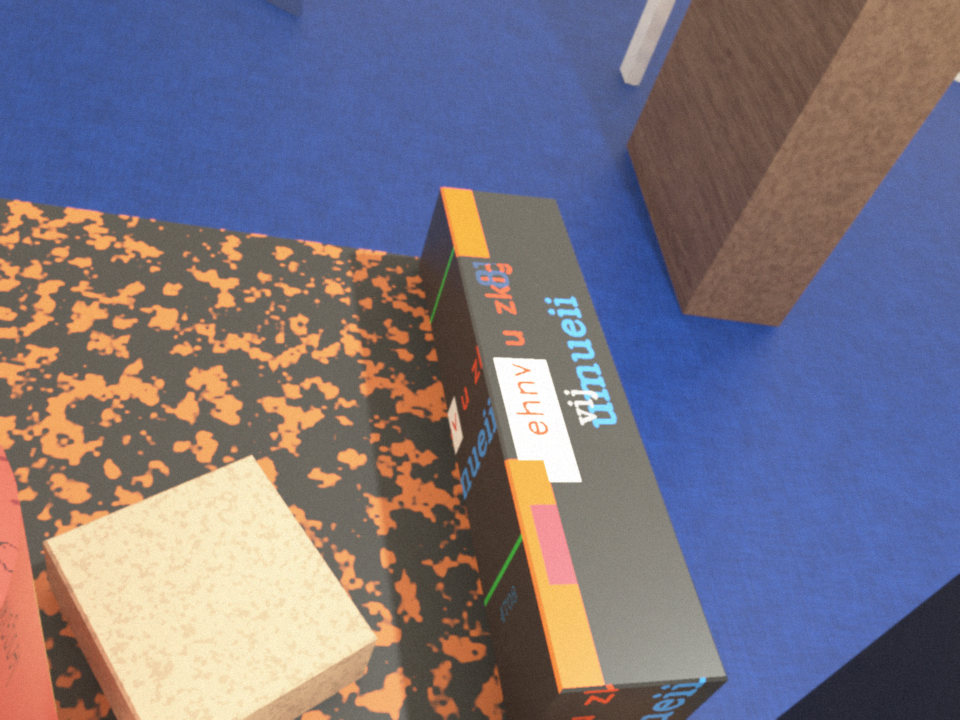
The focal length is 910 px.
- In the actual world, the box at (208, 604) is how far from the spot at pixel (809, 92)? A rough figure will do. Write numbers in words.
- One hundred twenty-three centimetres.
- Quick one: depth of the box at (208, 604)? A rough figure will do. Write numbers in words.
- Twenty-one centimetres.
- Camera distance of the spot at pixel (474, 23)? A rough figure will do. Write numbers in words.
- Two hundred six centimetres.
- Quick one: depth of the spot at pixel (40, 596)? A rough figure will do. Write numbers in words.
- Twenty-three centimetres.
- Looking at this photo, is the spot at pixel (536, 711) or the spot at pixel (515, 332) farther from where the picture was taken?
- The spot at pixel (515, 332).
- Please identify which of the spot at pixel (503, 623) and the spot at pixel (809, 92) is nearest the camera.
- The spot at pixel (503, 623).
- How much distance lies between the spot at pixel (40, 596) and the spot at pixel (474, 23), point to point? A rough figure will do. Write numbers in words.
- Two hundred one centimetres.
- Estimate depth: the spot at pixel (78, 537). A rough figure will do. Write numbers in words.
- Twenty-two centimetres.
